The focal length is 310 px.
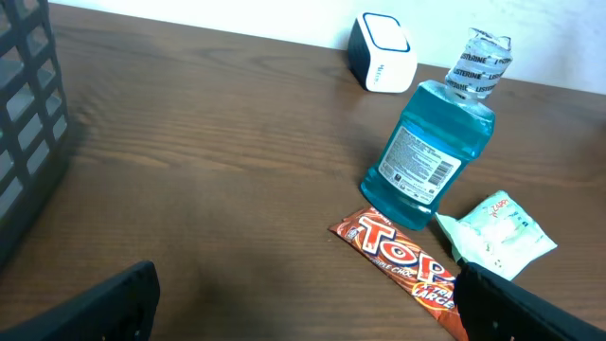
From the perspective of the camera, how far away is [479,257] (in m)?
0.276

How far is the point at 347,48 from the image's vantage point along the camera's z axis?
0.559 metres

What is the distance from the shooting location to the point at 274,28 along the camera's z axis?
1.838 feet

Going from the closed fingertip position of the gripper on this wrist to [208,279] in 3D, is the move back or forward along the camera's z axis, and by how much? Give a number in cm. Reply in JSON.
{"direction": "forward", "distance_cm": 13.2}

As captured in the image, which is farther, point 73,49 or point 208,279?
point 73,49

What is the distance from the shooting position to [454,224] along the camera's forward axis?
29.1cm

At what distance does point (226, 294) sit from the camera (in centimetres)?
22.3

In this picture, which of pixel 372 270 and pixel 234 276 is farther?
pixel 372 270

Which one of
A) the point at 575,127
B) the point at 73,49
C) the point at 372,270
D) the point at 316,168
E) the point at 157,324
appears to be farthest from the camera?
the point at 575,127

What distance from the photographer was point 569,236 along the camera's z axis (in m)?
0.356

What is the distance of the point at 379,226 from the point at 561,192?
32.1 cm

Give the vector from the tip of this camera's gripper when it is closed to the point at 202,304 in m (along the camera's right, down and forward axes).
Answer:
(-0.071, 0.059, 0.119)

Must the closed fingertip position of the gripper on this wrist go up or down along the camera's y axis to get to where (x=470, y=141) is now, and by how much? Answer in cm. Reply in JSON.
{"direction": "up", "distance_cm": 5.6}

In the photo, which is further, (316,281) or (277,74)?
(277,74)

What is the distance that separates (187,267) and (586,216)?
1.571 feet

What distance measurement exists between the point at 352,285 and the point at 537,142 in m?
0.458

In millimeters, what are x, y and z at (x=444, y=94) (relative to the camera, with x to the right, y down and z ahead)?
(106, -59, 233)

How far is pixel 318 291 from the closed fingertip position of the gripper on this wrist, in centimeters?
15.8

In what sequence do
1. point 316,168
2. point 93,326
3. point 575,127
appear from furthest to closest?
point 575,127 → point 316,168 → point 93,326

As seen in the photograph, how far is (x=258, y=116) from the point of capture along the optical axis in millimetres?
386

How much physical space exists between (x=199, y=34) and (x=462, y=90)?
0.447 meters

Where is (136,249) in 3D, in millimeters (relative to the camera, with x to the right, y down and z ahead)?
(-128, 59, 231)

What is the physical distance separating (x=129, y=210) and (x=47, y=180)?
0.208 ft

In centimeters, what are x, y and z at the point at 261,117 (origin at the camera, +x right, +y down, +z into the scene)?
(-5.4, -6.7, 38.5)

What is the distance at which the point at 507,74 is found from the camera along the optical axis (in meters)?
0.701

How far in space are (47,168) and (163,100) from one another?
15.9 cm

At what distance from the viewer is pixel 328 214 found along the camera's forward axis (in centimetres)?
29.8
